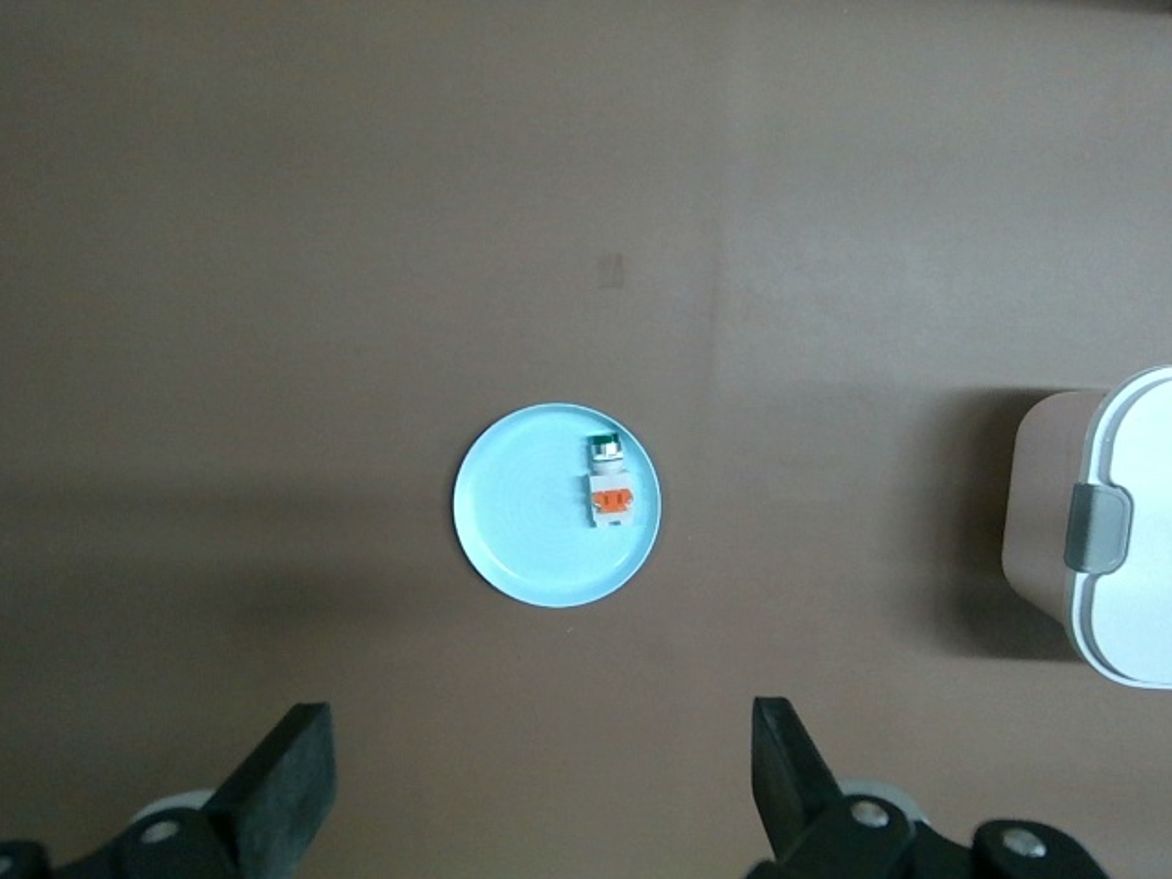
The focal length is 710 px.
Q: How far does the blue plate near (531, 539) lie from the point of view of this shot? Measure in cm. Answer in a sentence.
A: The blue plate near (531, 539) sits 64.9 centimeters from the camera.
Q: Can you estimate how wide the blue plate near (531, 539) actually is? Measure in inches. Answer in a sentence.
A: The blue plate near (531, 539) has a width of 7.3 inches.
